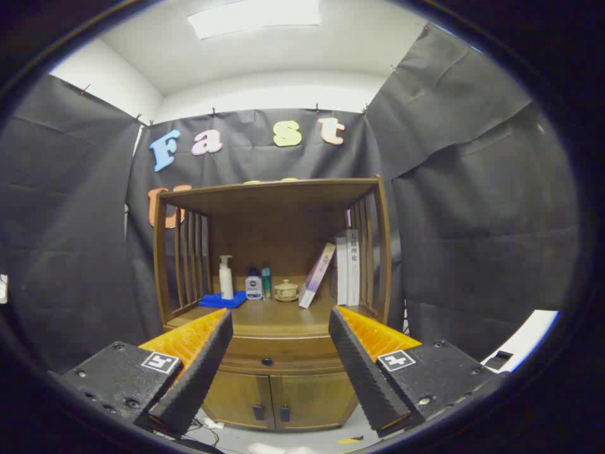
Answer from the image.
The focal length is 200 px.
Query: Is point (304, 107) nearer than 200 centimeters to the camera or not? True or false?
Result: true
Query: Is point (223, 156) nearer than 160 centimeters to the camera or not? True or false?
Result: true
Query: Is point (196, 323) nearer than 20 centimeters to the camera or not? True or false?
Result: true
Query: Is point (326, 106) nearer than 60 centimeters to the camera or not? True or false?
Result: false
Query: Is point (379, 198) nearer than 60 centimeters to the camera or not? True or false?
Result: true
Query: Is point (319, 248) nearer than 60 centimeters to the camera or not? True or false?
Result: false
